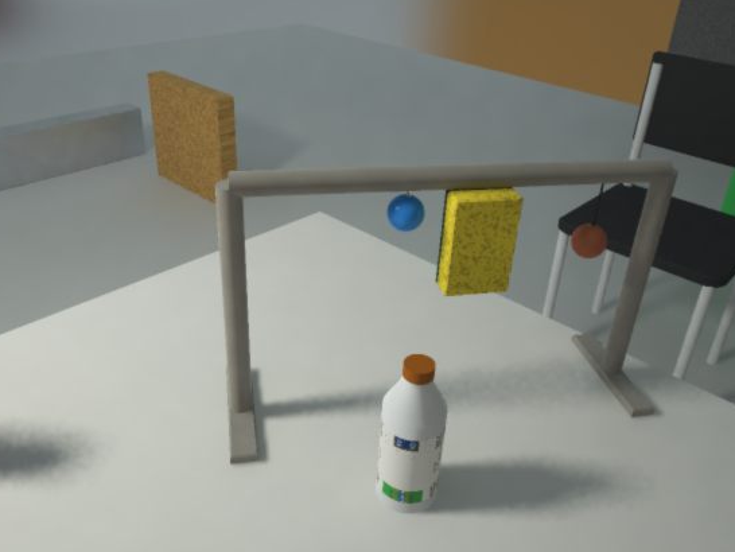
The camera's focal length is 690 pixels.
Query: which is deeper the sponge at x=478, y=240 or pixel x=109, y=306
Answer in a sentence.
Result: Of the pair the sponge at x=478, y=240 and pixel x=109, y=306, the one farther out is pixel x=109, y=306.
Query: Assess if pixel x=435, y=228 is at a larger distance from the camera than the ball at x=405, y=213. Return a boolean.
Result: true
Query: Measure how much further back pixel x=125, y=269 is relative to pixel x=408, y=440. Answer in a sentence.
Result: Measured from the camera, pixel x=125, y=269 sits behind pixel x=408, y=440 by 174.3 centimeters.
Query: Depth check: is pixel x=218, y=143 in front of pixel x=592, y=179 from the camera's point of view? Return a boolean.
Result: false
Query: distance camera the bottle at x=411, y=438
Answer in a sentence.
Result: From the viewpoint of this photo, the bottle at x=411, y=438 is 64.1 centimeters away.
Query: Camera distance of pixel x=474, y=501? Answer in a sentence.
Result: Pixel x=474, y=501 lies at roughly 70.9 centimeters from the camera.
